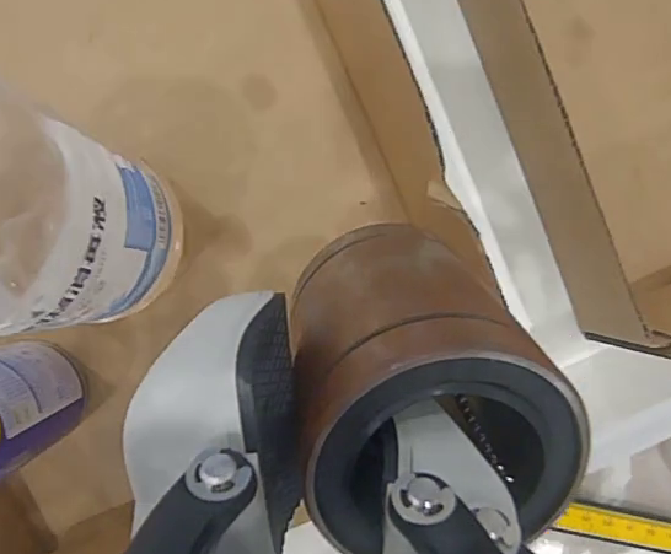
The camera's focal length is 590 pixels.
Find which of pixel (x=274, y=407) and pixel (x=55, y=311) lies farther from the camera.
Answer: pixel (x=55, y=311)
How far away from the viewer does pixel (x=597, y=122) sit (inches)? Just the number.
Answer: 9.8
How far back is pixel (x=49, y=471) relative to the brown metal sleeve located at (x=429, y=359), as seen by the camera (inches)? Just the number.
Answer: 5.3
